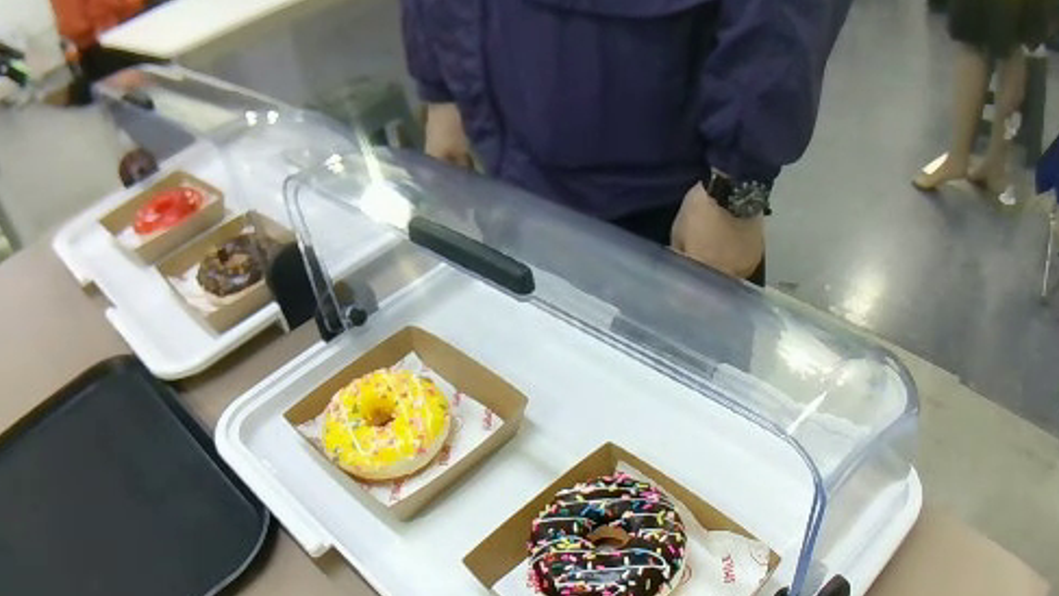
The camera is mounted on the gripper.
In this photo, which edge of the yellow donut @ (385, 423) faces toward the chocolate donut @ (609, 542): right or left?
right

A guess about which side of the chocolate donut @ (609, 542) the yellow donut @ (385, 423) is on turned out incorrect. Which side was guessed, left or right?
right

If the items were numbered upward starting from the bottom of the picture, which of the chocolate donut @ (609, 542) or the yellow donut @ (385, 423) gets the smaller number?
the chocolate donut

